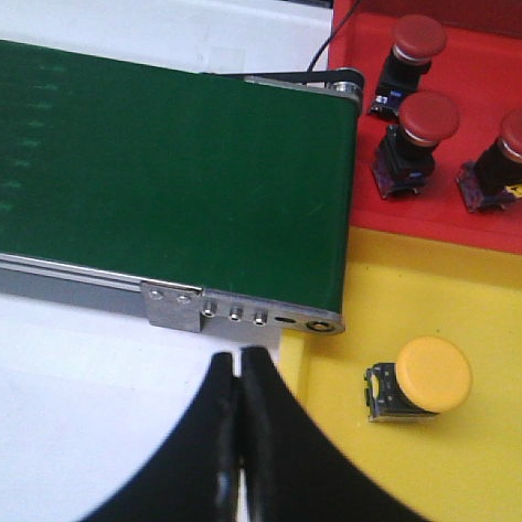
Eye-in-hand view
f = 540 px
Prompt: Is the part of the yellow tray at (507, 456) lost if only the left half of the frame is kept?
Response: yes

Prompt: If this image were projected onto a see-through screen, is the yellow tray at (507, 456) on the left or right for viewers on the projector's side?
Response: right

